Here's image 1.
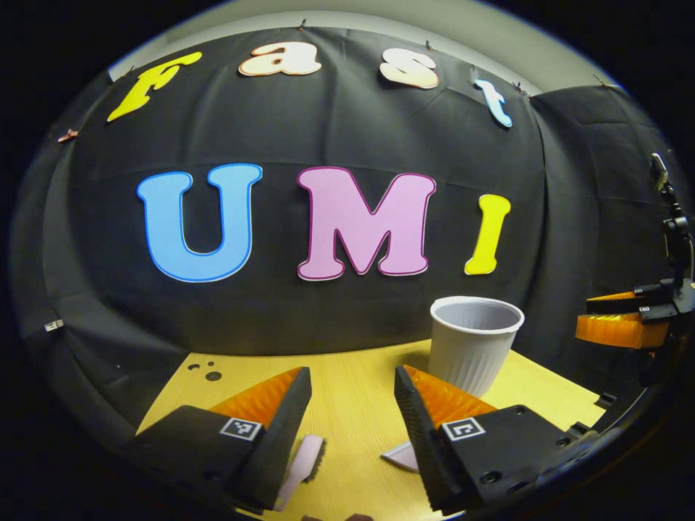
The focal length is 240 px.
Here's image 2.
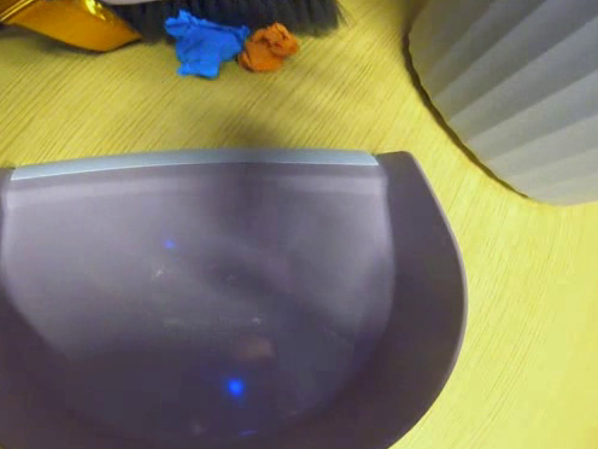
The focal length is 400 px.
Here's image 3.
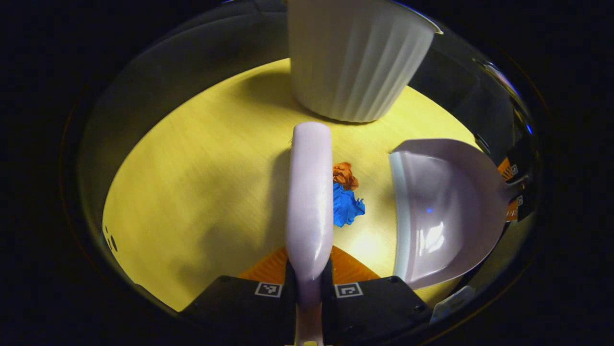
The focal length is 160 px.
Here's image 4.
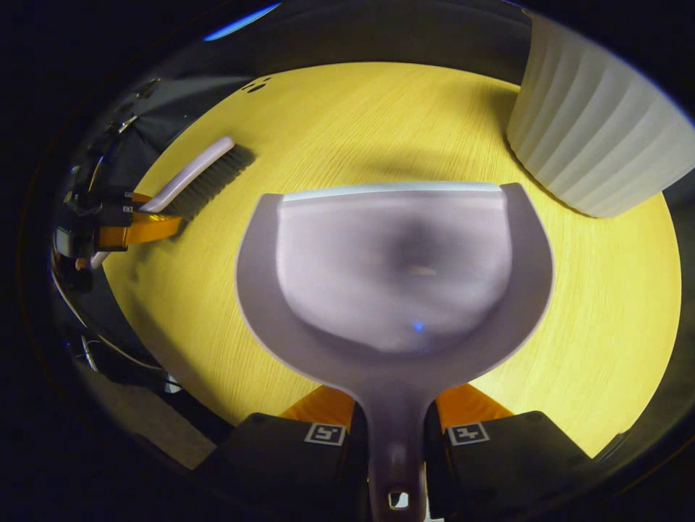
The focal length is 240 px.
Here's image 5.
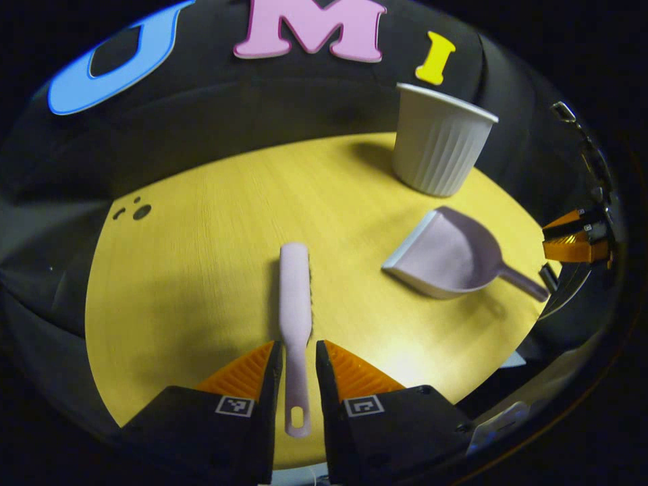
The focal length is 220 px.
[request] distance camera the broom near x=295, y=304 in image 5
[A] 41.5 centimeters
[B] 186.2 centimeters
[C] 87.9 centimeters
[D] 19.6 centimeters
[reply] D
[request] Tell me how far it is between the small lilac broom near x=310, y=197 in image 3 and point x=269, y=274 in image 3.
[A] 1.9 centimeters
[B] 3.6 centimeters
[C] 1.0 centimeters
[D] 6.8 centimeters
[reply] D
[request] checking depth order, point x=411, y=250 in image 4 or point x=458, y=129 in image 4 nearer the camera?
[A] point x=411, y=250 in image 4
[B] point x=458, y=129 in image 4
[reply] A
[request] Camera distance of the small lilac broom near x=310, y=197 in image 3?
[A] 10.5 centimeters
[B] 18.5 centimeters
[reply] A
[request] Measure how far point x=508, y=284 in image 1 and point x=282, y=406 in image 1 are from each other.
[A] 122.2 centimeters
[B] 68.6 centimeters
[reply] B
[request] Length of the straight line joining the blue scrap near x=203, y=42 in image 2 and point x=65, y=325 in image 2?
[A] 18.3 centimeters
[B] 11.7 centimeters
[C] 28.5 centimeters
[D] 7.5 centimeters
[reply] A
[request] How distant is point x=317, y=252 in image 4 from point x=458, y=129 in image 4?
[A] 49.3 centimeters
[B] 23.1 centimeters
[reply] B
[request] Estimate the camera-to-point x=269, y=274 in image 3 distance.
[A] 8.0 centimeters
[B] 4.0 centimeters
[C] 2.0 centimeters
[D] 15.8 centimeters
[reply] A
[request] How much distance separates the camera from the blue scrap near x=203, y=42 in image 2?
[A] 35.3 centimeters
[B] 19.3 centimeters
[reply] B
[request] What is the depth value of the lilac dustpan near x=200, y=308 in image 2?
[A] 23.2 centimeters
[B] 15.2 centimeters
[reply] B
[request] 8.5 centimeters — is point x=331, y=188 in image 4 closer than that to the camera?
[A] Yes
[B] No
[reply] B
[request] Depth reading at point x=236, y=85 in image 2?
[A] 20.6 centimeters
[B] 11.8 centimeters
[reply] A
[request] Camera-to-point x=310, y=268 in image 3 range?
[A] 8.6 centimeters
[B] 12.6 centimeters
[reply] A
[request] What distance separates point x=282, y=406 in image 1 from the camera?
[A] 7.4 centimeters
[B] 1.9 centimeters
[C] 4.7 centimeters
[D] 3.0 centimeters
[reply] A
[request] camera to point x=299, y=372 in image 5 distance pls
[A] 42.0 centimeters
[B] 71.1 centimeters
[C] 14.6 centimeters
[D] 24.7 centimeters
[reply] C
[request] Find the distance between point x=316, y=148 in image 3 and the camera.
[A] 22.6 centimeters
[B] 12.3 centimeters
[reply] B
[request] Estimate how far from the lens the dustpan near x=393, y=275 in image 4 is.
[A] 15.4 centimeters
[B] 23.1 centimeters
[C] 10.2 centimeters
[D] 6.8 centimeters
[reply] A
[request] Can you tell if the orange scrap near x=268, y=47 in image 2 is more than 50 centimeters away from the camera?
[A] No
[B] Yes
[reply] A
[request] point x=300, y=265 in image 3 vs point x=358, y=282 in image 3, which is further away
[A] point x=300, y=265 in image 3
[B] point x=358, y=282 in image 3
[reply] A
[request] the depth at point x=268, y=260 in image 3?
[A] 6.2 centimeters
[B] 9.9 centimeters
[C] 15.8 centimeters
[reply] B
